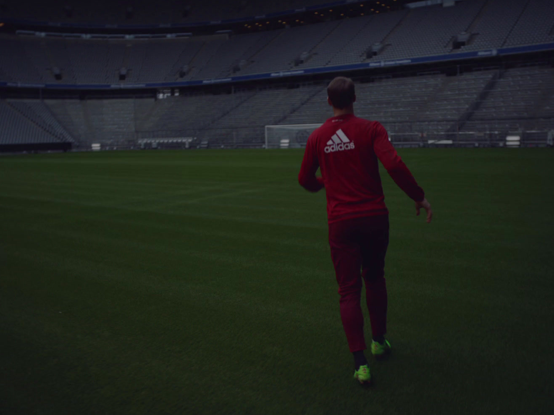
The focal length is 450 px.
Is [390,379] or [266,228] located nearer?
[390,379]

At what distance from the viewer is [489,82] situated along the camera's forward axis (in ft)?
119

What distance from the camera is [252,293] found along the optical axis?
4.62m

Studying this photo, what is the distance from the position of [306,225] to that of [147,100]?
53958 mm

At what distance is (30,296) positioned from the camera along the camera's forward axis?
4667mm

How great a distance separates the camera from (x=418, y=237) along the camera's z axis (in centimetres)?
685

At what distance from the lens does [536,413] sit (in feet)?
8.37

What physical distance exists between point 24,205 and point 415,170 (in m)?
12.2

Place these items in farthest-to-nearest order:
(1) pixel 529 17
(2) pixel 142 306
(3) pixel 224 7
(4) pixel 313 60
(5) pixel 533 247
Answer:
1. (3) pixel 224 7
2. (4) pixel 313 60
3. (1) pixel 529 17
4. (5) pixel 533 247
5. (2) pixel 142 306

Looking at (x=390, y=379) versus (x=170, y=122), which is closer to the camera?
(x=390, y=379)

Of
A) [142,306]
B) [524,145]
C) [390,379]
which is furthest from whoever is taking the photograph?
[524,145]

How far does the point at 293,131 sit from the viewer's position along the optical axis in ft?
127

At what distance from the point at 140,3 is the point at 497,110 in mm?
47396

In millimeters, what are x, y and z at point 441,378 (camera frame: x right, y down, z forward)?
(1083, 1127, 2965)

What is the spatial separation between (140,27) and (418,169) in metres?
52.0

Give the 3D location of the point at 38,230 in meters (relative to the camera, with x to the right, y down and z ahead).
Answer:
(-4.20, 0.40, 7.93)

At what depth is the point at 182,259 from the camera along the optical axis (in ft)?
19.6

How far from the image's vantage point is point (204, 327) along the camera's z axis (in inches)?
152

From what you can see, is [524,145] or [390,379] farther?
[524,145]

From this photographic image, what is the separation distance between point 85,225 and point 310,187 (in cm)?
617

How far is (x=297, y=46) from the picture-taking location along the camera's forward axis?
5054cm

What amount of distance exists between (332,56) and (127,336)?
1803 inches

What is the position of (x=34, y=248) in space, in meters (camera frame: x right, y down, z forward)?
(-3.60, 0.60, 6.68)
